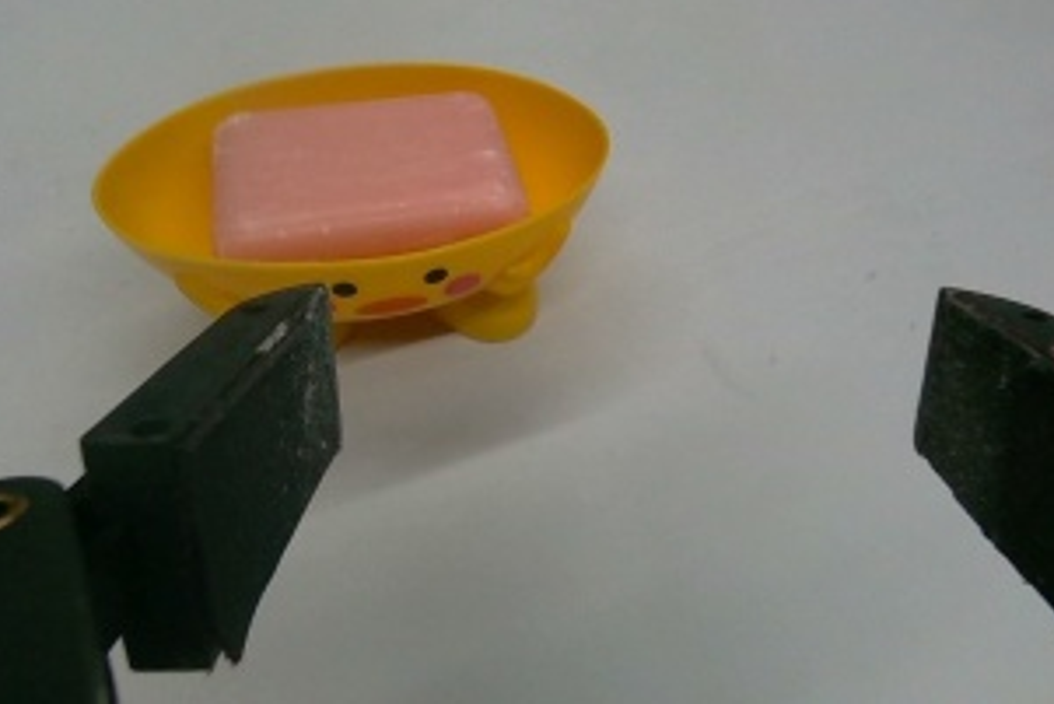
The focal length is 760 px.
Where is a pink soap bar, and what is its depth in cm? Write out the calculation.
Position in the image: (376, 176)
Edge pixels: (216, 193), (512, 164)
Span in pixels = sqrt((512 - 216)^2 + (193 - 164)^2) = 297 px
Real span ≈ 7.2 cm
Depth = focal length * real span / span in pixels = 760 * 7.2 / 297 = 18.4 cm
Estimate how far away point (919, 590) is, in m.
0.19
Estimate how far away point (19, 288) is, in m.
0.23
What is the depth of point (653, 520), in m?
0.20
